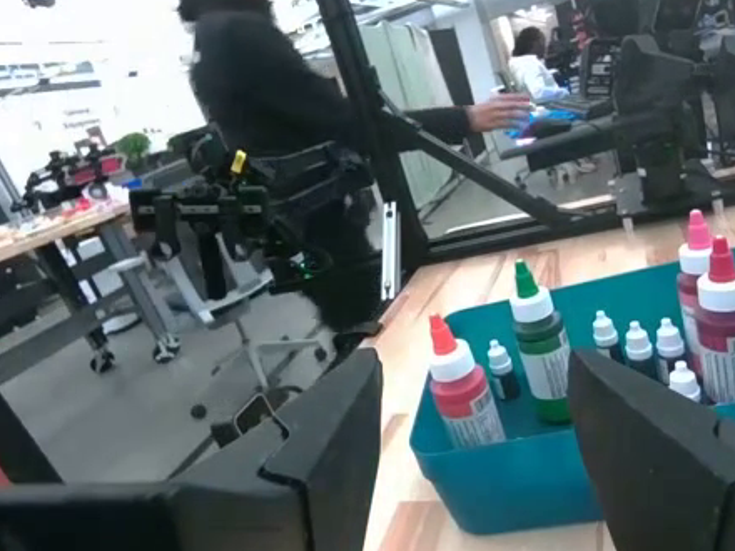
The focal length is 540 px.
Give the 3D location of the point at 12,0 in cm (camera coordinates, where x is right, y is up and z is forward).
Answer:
(-255.6, 199.7, 422.3)

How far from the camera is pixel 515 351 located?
1.340ft

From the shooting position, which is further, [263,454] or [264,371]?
[264,371]

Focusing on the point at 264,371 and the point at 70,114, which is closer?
the point at 264,371

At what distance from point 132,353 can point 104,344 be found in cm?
25.2

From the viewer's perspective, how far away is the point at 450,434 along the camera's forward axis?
13.19 inches

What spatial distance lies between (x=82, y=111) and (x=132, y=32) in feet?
2.413

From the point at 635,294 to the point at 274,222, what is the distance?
632 mm

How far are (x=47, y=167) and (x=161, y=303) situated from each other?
141.4 centimetres

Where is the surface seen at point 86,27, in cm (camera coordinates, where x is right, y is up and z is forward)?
(-212.7, 189.4, 437.4)

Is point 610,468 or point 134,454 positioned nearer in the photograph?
point 610,468

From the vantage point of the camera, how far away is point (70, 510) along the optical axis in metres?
0.038

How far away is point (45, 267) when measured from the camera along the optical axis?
367.7cm

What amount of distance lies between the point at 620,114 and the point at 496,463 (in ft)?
1.721

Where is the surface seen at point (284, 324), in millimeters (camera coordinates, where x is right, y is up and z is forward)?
(-465, -285, 3215)

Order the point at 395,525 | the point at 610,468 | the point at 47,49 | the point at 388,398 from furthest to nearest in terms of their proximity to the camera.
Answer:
1. the point at 47,49
2. the point at 388,398
3. the point at 395,525
4. the point at 610,468

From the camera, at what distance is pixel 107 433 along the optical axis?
2755 millimetres

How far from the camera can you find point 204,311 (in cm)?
243.9

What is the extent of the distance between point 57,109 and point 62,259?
1.432m

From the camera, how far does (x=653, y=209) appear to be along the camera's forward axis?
661 mm

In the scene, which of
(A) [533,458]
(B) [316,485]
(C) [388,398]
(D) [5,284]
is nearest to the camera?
(B) [316,485]

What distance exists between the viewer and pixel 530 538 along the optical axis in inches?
11.57

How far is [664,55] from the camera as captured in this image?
484 mm
